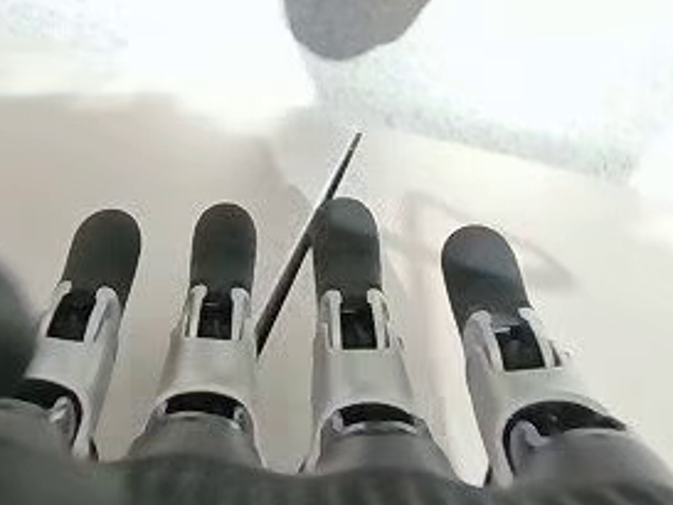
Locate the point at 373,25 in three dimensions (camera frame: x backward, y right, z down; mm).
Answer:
(-514, 25, -157)

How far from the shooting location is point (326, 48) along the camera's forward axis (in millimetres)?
521

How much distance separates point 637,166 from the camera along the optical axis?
0.529 m

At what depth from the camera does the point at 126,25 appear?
529 millimetres

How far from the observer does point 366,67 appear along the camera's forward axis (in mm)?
528

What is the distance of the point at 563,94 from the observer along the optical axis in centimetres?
52.3

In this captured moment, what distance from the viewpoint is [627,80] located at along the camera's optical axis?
0.518 m

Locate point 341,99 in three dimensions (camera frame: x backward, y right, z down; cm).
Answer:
(-53.5, 0.3, -11.1)

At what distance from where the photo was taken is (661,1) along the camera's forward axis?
0.506 m

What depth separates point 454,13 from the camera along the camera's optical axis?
0.516 m

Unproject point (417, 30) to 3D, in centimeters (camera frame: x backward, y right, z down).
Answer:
(-52.0, 5.5, -15.4)

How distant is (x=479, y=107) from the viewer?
52.9 cm
